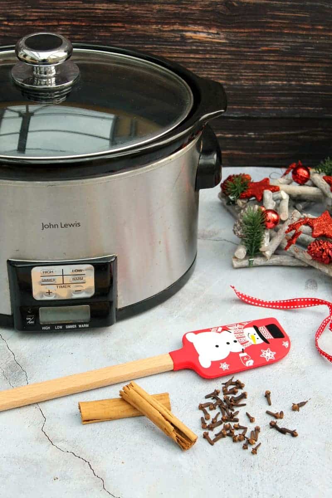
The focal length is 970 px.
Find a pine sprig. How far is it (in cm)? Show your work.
Location: (252, 231)
Opposite edges: (251, 266), (253, 208)
Size in pixels = sqrt((253 - 251)^2 + (266 - 208)^2) = 58 px
Real size: about 5.8 cm
Depth = focal length * real size / size in pixels = 970 * 5.8 / 58 = 97.0 cm
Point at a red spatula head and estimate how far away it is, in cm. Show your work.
Location: (232, 348)
Opposite edges: (172, 359), (289, 338)
Size in pixels = sqrt((289 - 172)^2 + (359 - 338)^2) = 119 px
Real size: about 10.8 cm
Depth = focal length * real size / size in pixels = 970 * 10.8 / 119 = 88.0 cm
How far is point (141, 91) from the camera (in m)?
0.879
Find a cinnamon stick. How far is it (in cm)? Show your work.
Location: (114, 408)
Opposite edges: (81, 413), (169, 401)
Size in pixels = sqrt((169 - 81)^2 + (413 - 401)^2) = 89 px
Real size: about 7.6 cm
Depth = focal length * real size / size in pixels = 970 * 7.6 / 89 = 82.8 cm
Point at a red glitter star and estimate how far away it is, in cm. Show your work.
Location: (258, 189)
Opposite edges: (240, 195), (276, 185)
Size in pixels = sqrt((276 - 240)^2 + (195 - 185)^2) = 37 px
Real size: about 4.0 cm
Depth = focal length * real size / size in pixels = 970 * 4.0 / 37 = 104.9 cm
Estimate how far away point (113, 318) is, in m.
0.894
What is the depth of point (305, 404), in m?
0.846
